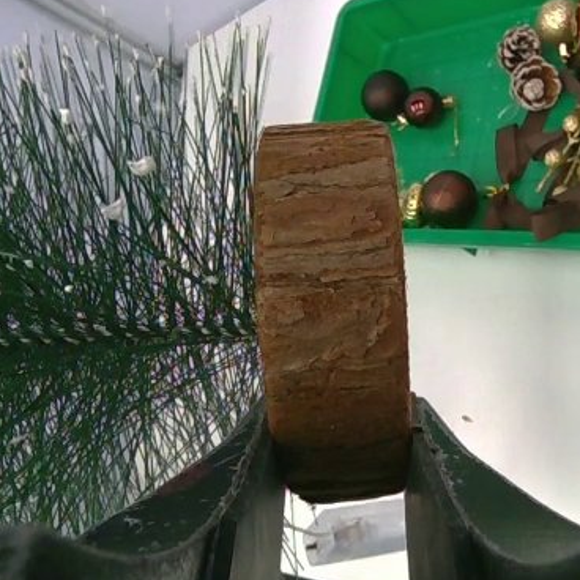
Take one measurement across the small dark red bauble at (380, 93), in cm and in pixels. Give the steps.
Actual size ≈ 4.2 cm
Opposite edges: (362, 86), (402, 102)
Size in pixels = √((402 − 362)² + (102 − 86)²) = 43 px
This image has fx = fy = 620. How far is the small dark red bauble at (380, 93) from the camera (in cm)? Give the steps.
Depth = focal length × actual size ÷ size in pixels = 620 × 4.2 ÷ 43 = 60.6 cm
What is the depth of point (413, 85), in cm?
60.9
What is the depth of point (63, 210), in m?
0.147
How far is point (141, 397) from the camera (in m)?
0.162
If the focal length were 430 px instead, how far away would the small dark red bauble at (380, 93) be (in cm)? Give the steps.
Depth = focal length × actual size ÷ size in pixels = 430 × 4.2 ÷ 43 = 42.0 cm
